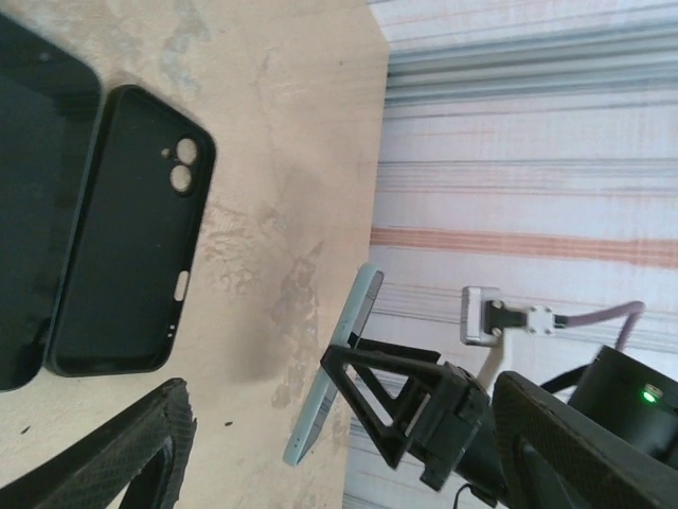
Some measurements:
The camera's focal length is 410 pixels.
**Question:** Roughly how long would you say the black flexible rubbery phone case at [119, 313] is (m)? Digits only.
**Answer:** 0.151

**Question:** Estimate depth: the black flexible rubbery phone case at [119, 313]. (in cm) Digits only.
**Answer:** 22.1

